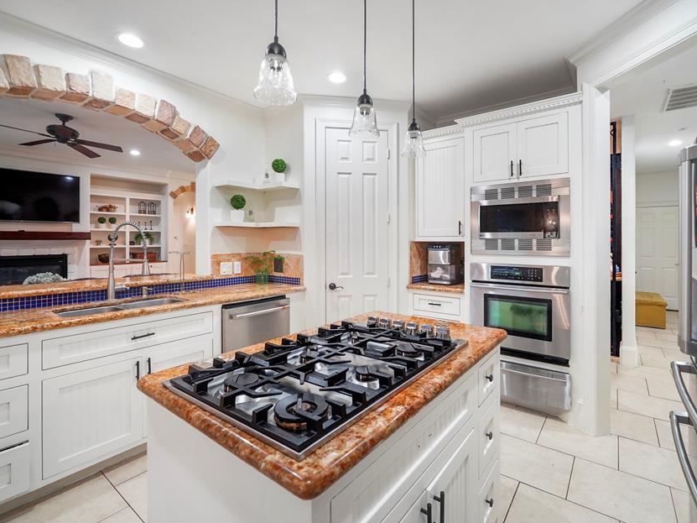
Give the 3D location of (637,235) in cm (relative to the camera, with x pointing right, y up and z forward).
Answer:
(585, 53, 669)

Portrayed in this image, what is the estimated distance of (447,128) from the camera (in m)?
3.15

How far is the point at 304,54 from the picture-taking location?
2527mm

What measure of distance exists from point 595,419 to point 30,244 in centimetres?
776

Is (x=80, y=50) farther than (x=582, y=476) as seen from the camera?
Yes

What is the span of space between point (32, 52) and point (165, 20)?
34.7 inches

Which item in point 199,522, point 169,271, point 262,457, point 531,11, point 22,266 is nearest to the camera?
point 262,457

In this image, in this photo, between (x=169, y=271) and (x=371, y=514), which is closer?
(x=371, y=514)

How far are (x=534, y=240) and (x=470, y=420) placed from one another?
1.80 meters

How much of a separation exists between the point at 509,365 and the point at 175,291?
284cm

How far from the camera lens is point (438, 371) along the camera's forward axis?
1126 mm

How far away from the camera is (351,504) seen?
0.74m

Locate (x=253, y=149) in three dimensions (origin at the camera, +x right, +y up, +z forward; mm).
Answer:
(-956, 1156, 3593)

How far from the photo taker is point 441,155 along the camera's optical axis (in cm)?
321

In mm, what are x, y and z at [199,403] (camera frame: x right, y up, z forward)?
(-387, -371, 940)

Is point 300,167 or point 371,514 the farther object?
point 300,167

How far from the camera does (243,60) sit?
264 cm

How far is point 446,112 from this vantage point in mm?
3663

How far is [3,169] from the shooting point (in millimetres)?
5439

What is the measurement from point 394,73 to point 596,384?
110 inches

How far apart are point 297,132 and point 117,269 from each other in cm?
553

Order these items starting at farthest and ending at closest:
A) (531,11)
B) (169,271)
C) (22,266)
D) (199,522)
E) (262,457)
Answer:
(169,271) > (22,266) > (531,11) > (199,522) > (262,457)

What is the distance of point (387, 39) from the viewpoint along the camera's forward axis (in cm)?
231
